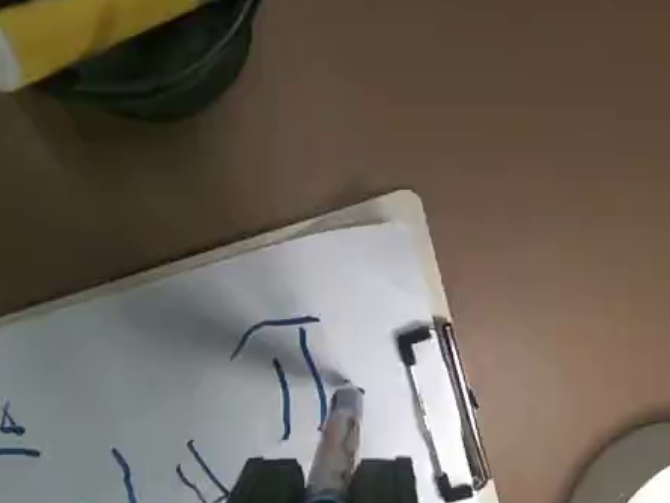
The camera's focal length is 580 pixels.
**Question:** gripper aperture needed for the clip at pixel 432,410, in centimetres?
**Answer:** 3.0 centimetres

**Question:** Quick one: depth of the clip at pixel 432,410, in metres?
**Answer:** 0.290 metres

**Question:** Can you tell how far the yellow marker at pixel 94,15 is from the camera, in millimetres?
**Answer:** 152 millimetres

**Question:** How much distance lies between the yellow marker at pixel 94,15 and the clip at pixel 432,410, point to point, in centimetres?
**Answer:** 21.5 centimetres

